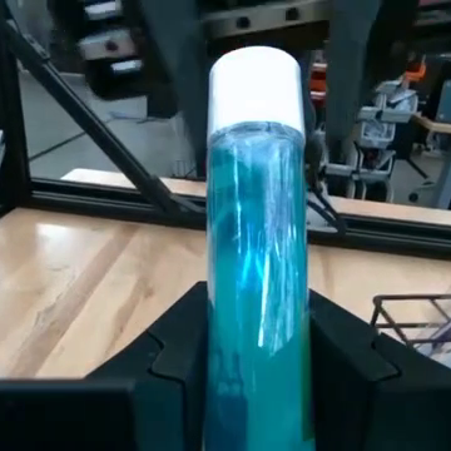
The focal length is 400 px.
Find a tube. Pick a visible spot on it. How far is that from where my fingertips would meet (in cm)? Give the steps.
Where the fingertips would meet: at (246, 295), depth ~ 10.9 cm
Tube: at (259, 363), depth ~ 7.0 cm
Forward = object depth - fingertip depth = 7.0 - 10.9 = -3.9 cm
Right of the fingertips ~ -0.1 cm
Down from the fingertips ~ 0.5 cm
Straight-line distance = sqrt(forward**2 + right**2 + down**2) = sqrt((-3.9)**2 + (-0.1)**2 + 0.5**2) = 3.9 cm
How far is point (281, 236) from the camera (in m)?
0.08
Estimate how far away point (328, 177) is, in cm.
209.8
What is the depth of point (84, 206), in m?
0.56
